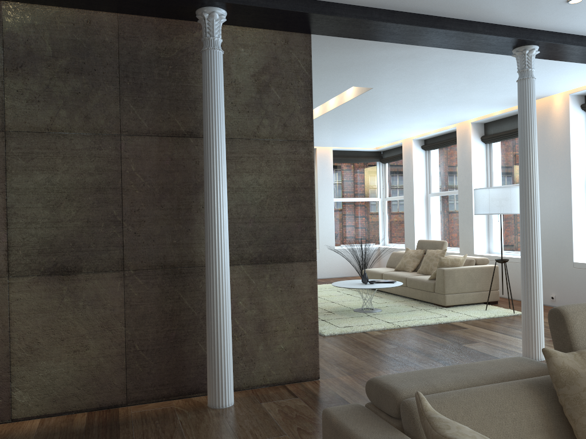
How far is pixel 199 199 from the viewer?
3935mm

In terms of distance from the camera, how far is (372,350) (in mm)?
5179

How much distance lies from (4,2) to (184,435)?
3163 millimetres

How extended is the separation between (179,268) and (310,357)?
1322 millimetres

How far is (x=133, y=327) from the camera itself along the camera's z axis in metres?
3.76

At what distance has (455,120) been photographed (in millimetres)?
8734

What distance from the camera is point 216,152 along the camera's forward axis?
3678 mm

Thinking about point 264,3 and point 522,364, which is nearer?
point 522,364

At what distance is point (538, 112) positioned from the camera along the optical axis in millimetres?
7533

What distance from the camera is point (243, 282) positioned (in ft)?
13.3

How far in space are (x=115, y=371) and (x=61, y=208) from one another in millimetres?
1242

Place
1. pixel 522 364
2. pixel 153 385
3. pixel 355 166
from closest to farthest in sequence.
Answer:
pixel 522 364, pixel 153 385, pixel 355 166

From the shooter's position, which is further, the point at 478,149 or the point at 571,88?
the point at 478,149

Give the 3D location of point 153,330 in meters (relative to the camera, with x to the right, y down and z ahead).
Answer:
(-1.05, 0.83, 3.81)

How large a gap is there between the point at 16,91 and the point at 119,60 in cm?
74

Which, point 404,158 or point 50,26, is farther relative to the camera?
point 404,158

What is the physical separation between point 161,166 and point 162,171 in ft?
0.12

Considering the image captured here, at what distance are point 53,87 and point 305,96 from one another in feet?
6.28

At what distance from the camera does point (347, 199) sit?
12203 mm

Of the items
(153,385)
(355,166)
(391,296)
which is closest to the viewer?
(153,385)

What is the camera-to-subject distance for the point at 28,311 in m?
3.53

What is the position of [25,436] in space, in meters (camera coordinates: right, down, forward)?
(-1.71, 1.39, 3.24)

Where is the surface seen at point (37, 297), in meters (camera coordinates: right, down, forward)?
(-1.79, 0.55, 3.55)
